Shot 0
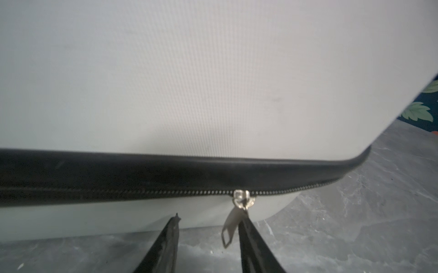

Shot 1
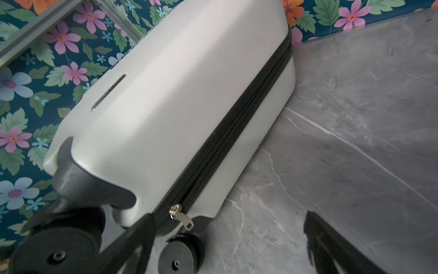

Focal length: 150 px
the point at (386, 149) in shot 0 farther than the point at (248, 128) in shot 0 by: 9.5 inches
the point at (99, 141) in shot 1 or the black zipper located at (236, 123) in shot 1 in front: the point at (99, 141) in shot 1
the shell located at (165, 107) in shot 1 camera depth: 5.8 inches
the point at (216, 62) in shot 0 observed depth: 2.0 inches
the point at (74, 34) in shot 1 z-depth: 20.9 inches
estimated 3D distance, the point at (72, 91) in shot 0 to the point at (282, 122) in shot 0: 3.0 inches
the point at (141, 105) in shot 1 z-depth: 5.5 inches
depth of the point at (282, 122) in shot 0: 2.5 inches
